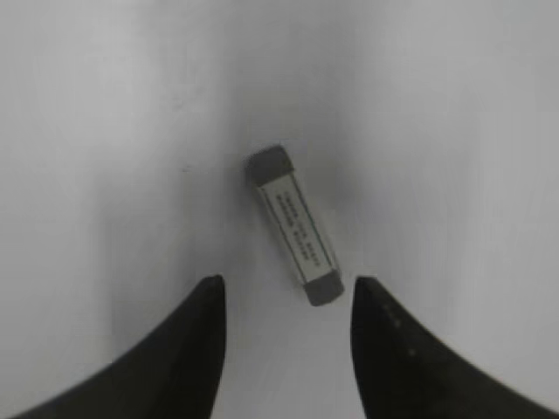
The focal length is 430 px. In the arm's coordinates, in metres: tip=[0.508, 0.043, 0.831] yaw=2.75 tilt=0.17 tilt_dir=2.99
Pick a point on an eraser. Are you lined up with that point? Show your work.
Eraser: at (271, 170)
Where the gripper would land: (264, 238)
Error right in the image ≈ 0.003 m
Error up in the image ≈ 0.030 m
Image right, in the arm's axes = (cos(yaw), sin(yaw)) = (cos(2.75), sin(2.75)) = (-0.924, 0.382)
Image up, in the arm's axes = (-sin(yaw), cos(yaw)) = (-0.382, -0.924)
Move = error right × image right + error up × image up = 0.003 × (-0.924, 0.382) + 0.030 × (-0.382, -0.924) = (-0.014, -0.027) m
Target = tip + move = (0.508, 0.043) + (-0.014, -0.027) = (0.494, 0.016) m
Length of the move = √((-0.014)² + (-0.027)²) = 0.030 m
Lined up (within 0.02 m)? 0.030 ≥ 0.02, so no
